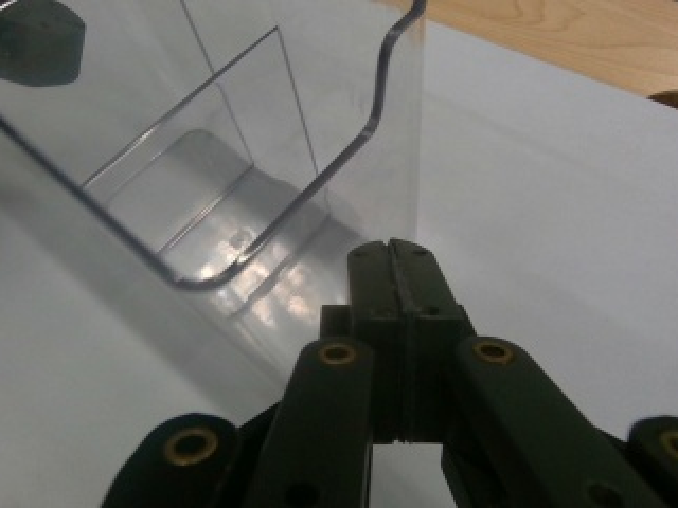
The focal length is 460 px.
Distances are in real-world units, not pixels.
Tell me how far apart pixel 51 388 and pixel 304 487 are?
146 millimetres

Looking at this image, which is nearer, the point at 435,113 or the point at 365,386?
the point at 365,386

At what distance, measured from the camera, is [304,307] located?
0.527 feet

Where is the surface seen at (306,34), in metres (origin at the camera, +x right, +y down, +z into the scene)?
(-0.017, -0.111, 0.232)

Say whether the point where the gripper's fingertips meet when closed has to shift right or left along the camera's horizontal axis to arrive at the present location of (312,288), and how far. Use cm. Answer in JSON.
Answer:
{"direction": "left", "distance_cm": 1.9}

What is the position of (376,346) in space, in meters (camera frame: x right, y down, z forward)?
(0.006, 0.015, 0.077)

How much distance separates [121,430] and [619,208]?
0.608 ft

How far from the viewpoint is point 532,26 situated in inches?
9.48

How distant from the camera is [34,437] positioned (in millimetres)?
150

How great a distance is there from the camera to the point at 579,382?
0.14 m

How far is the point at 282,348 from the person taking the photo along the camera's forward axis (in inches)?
6.06

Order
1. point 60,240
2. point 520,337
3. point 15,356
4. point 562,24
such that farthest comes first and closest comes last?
point 562,24, point 60,240, point 15,356, point 520,337

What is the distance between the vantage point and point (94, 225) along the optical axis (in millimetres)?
191

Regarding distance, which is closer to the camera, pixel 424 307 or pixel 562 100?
pixel 424 307

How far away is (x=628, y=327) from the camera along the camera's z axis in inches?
5.59

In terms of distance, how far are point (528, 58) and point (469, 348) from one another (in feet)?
0.59

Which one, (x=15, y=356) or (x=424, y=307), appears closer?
(x=424, y=307)

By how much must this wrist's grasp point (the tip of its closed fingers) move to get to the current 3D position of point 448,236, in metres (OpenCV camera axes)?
(0.029, -0.013, 0.054)

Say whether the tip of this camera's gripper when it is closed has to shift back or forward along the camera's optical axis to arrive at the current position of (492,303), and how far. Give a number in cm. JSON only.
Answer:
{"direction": "forward", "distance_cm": 3.9}

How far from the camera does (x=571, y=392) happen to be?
135 millimetres

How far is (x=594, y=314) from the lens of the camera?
145 mm

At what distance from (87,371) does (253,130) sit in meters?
0.12

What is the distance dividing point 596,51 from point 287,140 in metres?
0.16

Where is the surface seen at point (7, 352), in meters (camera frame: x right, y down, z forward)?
(-0.120, 0.036, 0.167)

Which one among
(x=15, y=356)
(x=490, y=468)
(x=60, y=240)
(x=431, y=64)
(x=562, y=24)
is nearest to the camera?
(x=490, y=468)

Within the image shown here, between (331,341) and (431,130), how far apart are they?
14.0 cm

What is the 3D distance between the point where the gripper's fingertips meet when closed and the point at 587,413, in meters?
0.08
